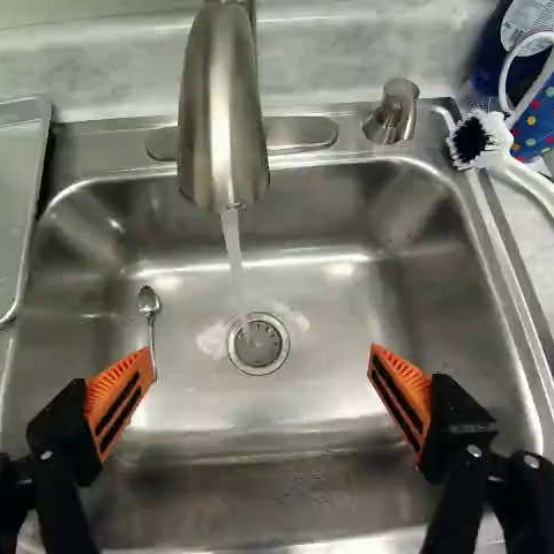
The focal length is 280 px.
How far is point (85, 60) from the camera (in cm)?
33.2
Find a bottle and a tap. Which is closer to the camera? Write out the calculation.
Bottle: pixel (515, 17), depth ≈ 28.3 cm
Tap: pixel (222, 150), depth ≈ 13.4 cm
Comparison: 13.4 < 28.3
Closer to the camera: tap
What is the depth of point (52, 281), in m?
0.36
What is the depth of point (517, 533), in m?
0.09
